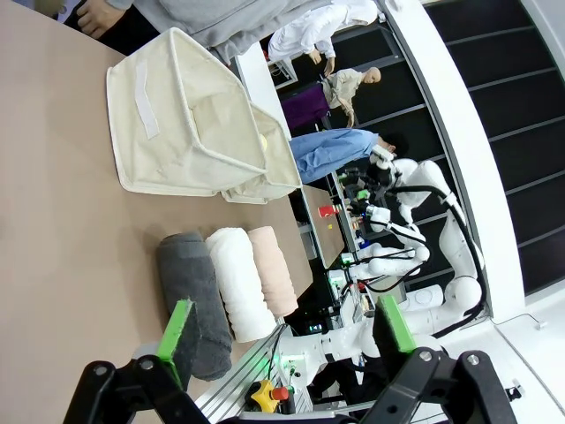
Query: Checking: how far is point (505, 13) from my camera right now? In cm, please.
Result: 337.5cm
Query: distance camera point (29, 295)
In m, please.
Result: 0.234m
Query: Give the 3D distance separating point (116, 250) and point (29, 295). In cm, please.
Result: 14.5cm
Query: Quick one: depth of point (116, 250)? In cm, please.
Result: 37.1cm
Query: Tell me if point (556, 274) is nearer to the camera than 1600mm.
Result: no
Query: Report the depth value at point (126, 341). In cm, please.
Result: 33.5cm
